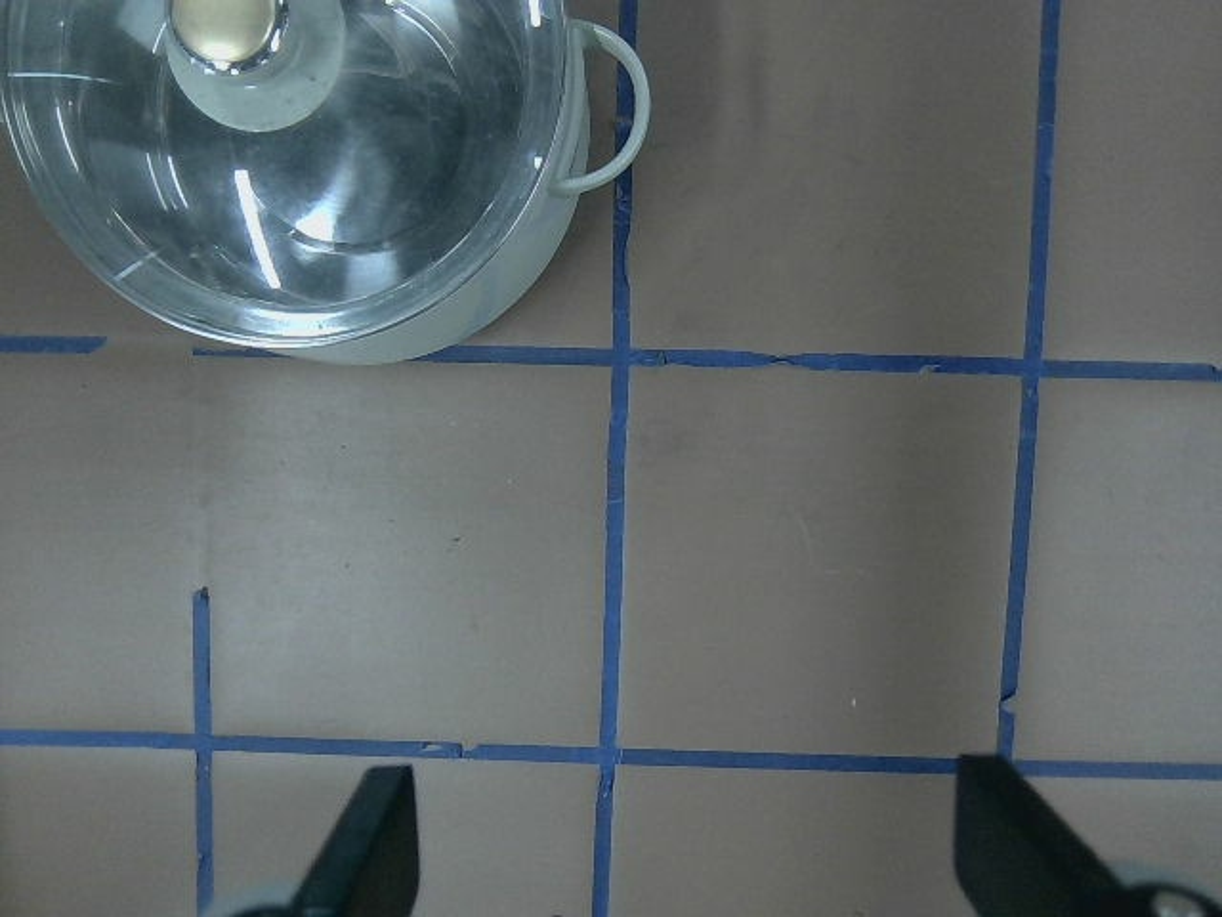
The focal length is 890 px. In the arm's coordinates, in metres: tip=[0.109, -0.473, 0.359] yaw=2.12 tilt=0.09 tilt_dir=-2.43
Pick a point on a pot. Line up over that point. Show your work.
Pot: pixel (442, 308)
Spot straight below the gripper: (647, 543)
Error right in the image ≈ -0.091 m
Error up in the image ≈ 0.121 m
Image right, in the arm's axes = (cos(yaw), sin(yaw)) = (cos(2.12), sin(2.12)) = (-0.522, 0.853)
Image up, in the arm's axes = (-sin(yaw), cos(yaw)) = (-0.853, -0.522)
Move = error right * image right + error up * image up = -0.091 * (-0.522, 0.853) + 0.121 * (-0.853, -0.522) = (-0.056, -0.141) m
Target = tip + move = (0.109, -0.473) + (-0.056, -0.141) = (0.053, -0.614) m
Distance to move = sqrt((-0.056)^2 + (-0.141)^2) = 0.152 m
Lined up before the move (within 0.02 m)? 0.152 >= 0.02, so no
